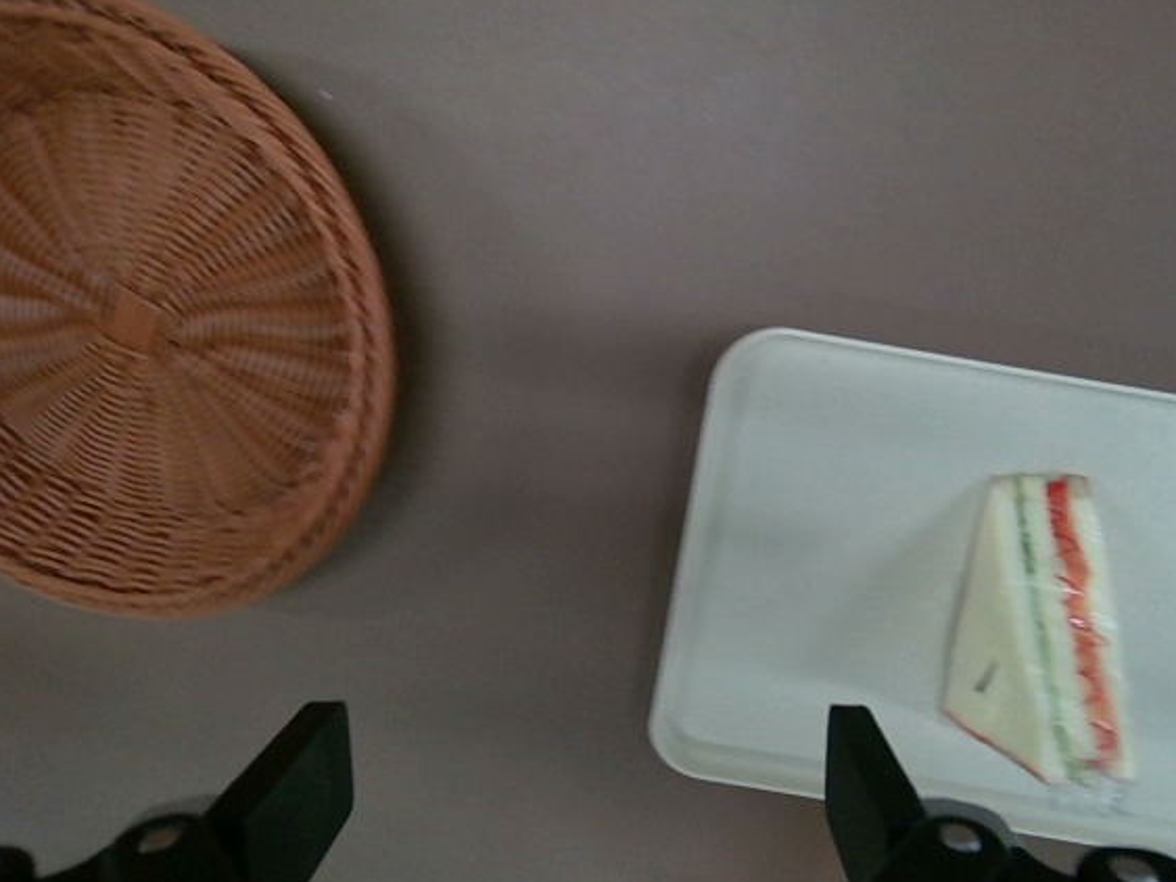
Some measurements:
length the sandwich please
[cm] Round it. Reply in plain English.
It's 14 centimeters long.
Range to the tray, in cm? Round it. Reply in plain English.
Roughly 43 centimeters from the viewpoint.
